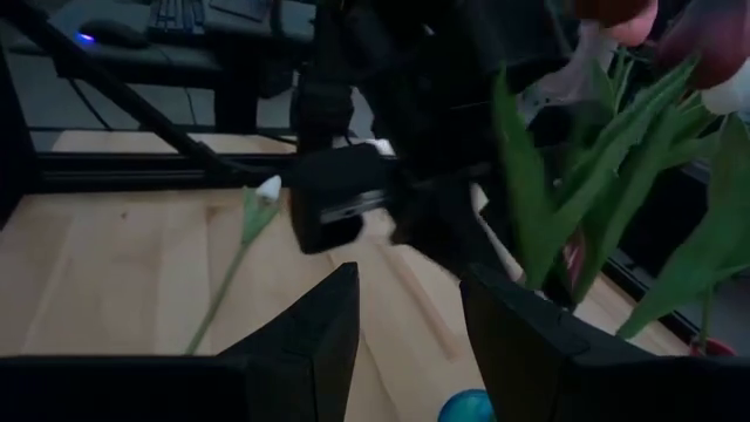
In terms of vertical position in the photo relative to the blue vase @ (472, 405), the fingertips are further up.
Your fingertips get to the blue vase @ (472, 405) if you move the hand 4.9 cm right, 14.2 cm down and 8.5 cm forward.
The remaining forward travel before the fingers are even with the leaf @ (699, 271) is 6.0 cm.
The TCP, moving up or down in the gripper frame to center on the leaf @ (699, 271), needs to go 3.2 cm down.
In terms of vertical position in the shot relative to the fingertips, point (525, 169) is further up.
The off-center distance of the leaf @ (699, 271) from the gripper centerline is 14.0 cm right.
